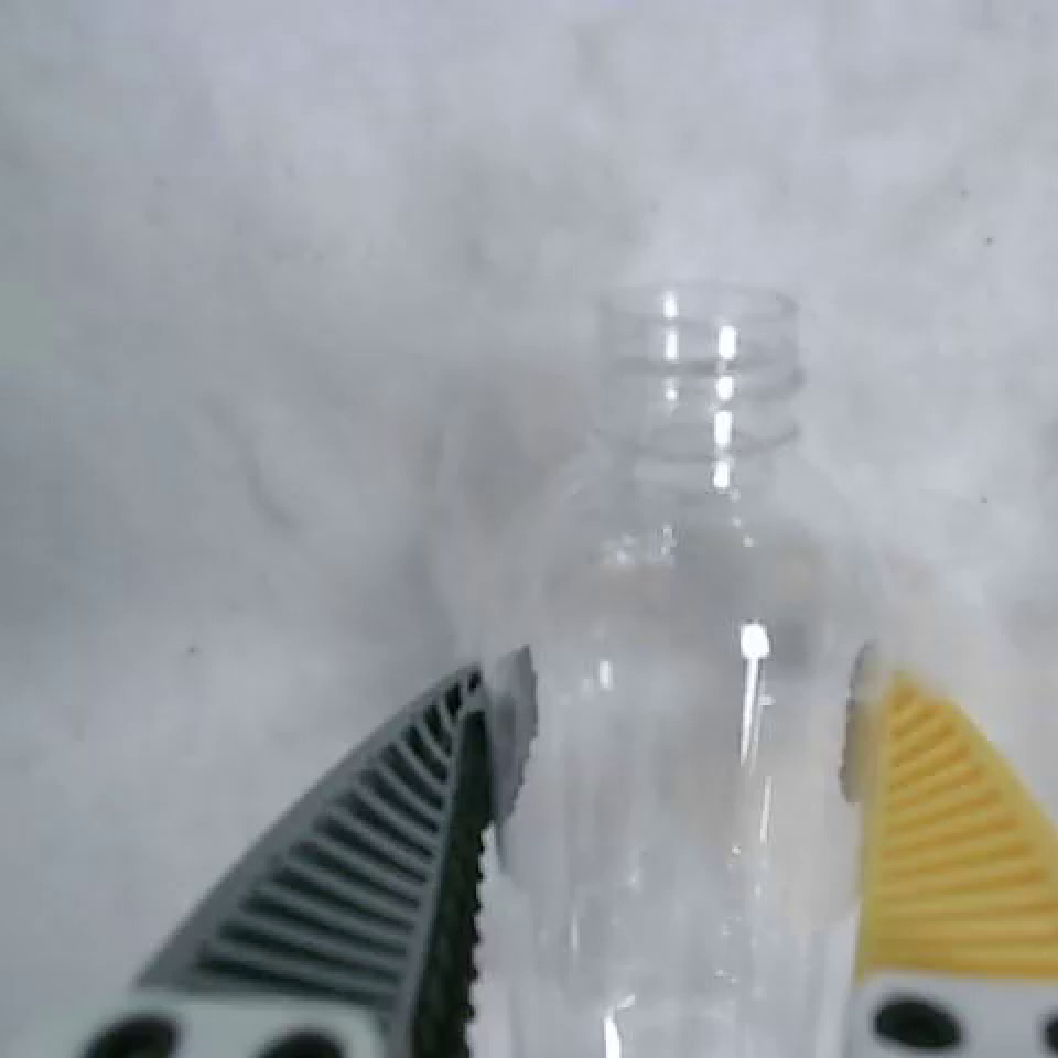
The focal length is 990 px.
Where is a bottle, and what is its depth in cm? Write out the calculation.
Pixel: (691, 594)
Edges: (486, 671), (851, 671)
Size in pixels = 851 − 486 = 365 px
Real size ≈ 5.0 cm
Distance from the camera = focal length × real size / size in pixels = 990 × 5.0 / 365 = 13.6 cm
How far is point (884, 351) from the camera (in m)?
0.117
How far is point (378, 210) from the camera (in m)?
0.111
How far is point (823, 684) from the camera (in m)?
0.135
